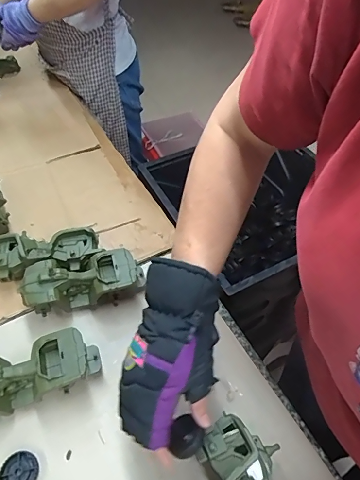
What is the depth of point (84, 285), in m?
0.555
